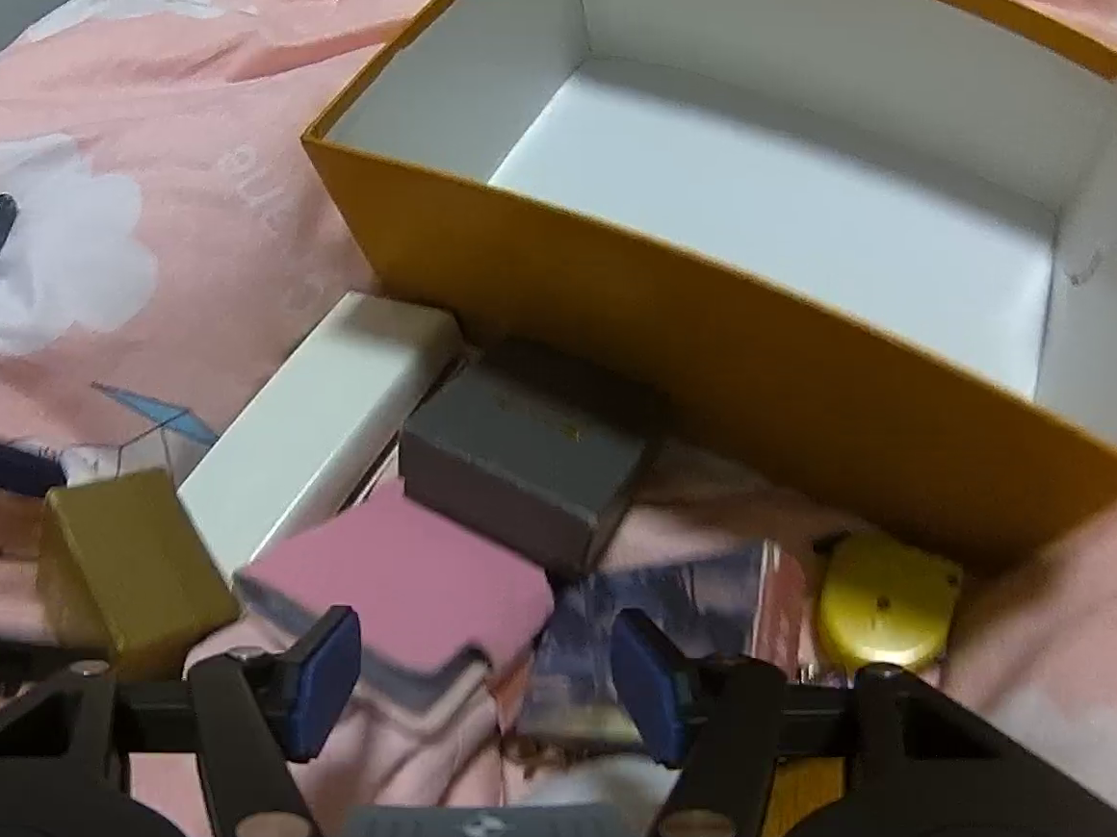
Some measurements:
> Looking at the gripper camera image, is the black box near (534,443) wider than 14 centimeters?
No.
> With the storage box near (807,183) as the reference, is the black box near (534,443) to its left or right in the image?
Left.
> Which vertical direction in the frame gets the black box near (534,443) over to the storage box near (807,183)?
Up.
